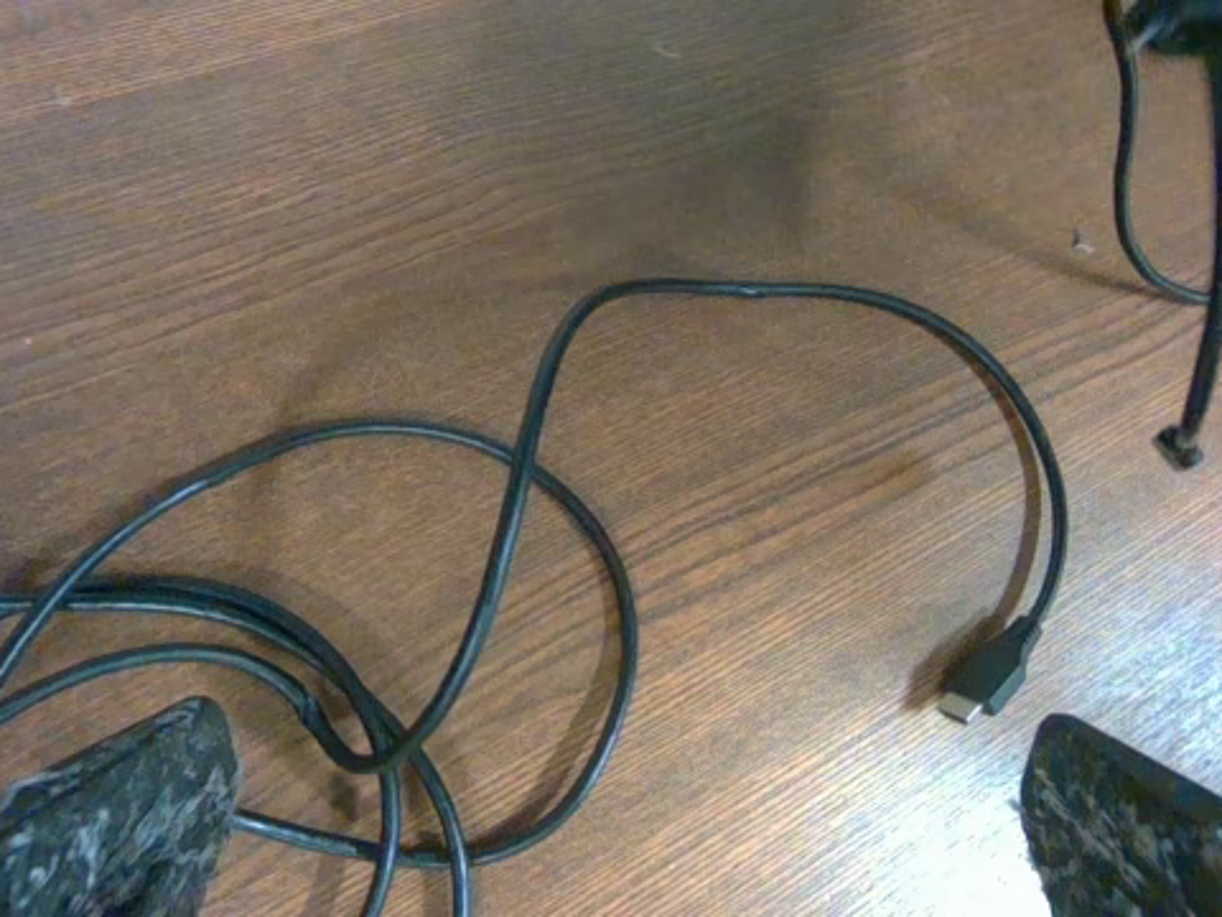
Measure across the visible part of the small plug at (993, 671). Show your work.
Physical span ≈ 4.9 cm
Edge pixels: (953, 717), (1035, 623)
Span in the image = sqrt((1035 - 953)^2 + (717 - 623)^2) = 125 px
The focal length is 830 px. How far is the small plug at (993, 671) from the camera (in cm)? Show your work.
Distance from the camera = focal length * physical span / span in the image = 830 * 4.9 / 125 = 32.5 cm
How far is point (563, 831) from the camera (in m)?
0.27
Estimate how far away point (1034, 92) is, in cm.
41.1
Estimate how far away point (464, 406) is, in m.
0.30
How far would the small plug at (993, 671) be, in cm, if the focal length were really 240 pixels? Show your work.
Distance from the camera = focal length * physical span / span in the image = 240 * 4.9 / 125 = 9.4 cm
